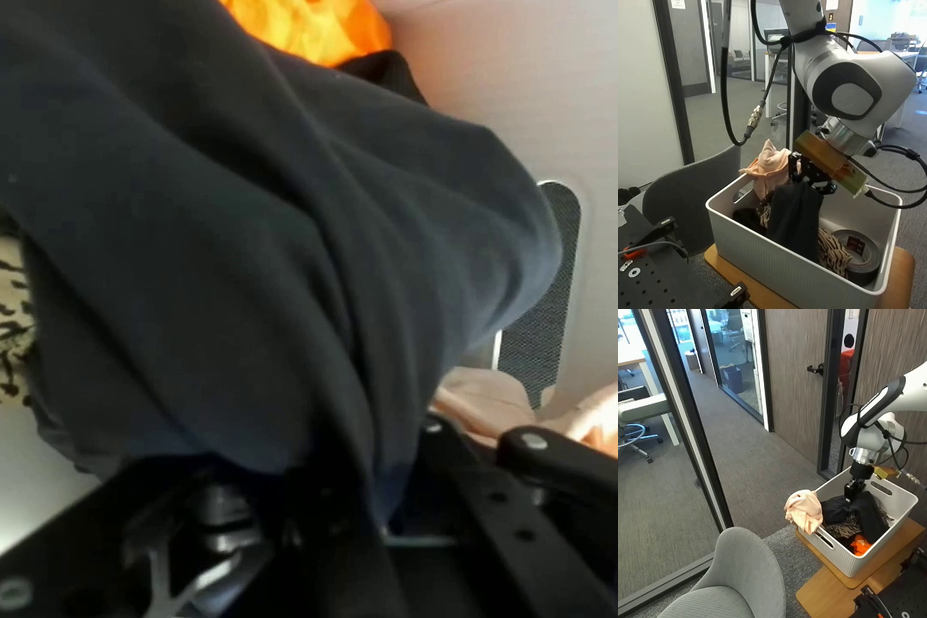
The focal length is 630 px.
What's the depth of the point at 442,278 in this frame? No need to be exact.
About 12 cm
What's the range from the camera to the black garment near 213,240? No need to be exact.
About 10 cm
Who is nearer to the camera, the point at 569,489 or the point at 601,69?
The point at 569,489
Depth of the point at 356,507 from the viewer? No need to be exact.
About 10 cm
Which object lies further away from the lens, the point at 403,221 or the point at 603,90?
The point at 603,90
